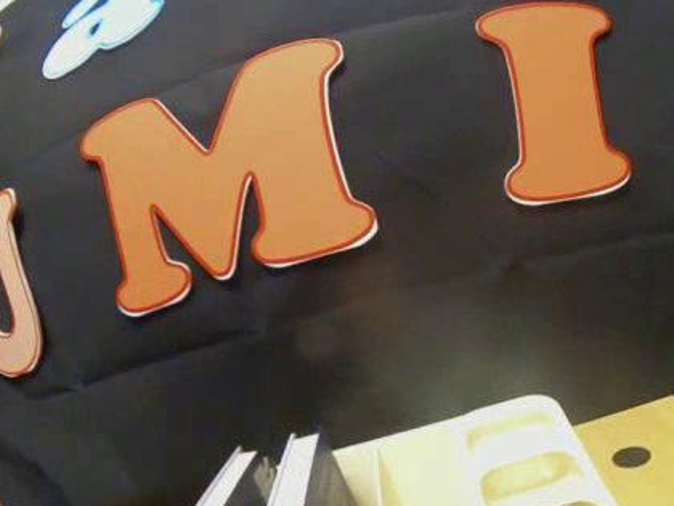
**Question:** Compute the depth of the spot at pixel (633, 383) in camera coordinates. Reply in plain English.
**Answer:** Depth: 65.9 centimetres.

**Question:** Can you tell me whether the spot at pixel (207, 132) or the spot at pixel (190, 473) is closer to the camera? Reply in plain English.
**Answer:** The spot at pixel (207, 132) is nearer the lens.

**Question:** For this image, is the spot at pixel (185, 129) less than 30 centimetres away from the camera?
**Answer:** No.

**Question:** Looking at this photo, would you say the spot at pixel (345, 498) is nearer to the camera than the spot at pixel (578, 44)?
**Answer:** Yes.

**Question:** I want to know how far the spot at pixel (185, 129) is from the spot at pixel (345, 498). Reply in plain English.
**Answer:** 53.0 centimetres or so.

**Question:** distance from camera to the spot at pixel (222, 180)? Reply in plain English.
**Answer:** I'd say 64.1 centimetres.

